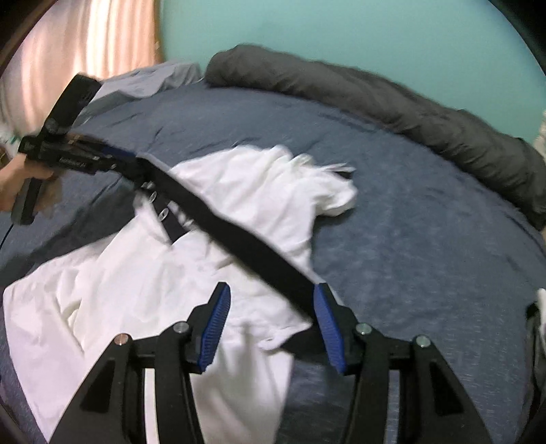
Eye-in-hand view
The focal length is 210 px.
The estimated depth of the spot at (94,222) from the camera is 250 millimeters.
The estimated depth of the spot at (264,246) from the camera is 190 millimeters.
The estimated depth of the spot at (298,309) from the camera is 177 millimeters.
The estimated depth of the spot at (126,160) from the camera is 184 millimeters.
